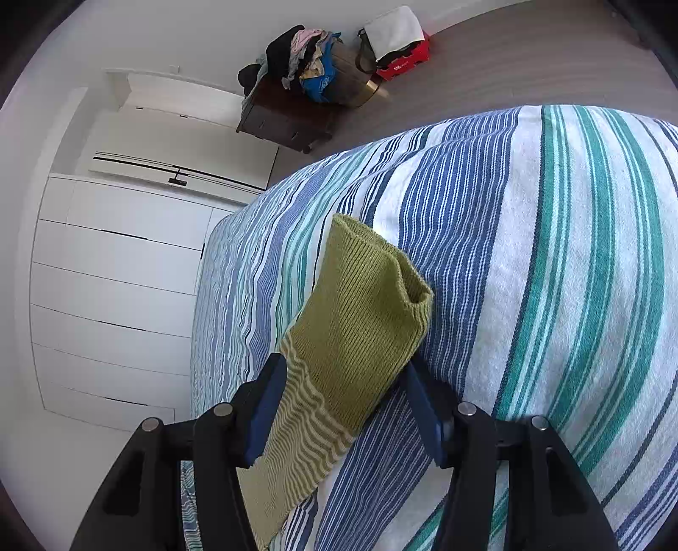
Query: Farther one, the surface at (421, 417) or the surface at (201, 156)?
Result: the surface at (201, 156)
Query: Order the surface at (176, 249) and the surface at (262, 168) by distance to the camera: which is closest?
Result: the surface at (176, 249)
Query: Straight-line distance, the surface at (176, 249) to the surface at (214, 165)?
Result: ~0.90 m
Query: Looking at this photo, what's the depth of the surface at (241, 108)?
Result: ~2.00 m
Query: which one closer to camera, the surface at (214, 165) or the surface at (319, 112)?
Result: the surface at (319, 112)
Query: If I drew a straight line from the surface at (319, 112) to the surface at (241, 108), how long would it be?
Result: ~1.46 m
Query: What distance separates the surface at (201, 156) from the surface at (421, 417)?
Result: ~2.65 m
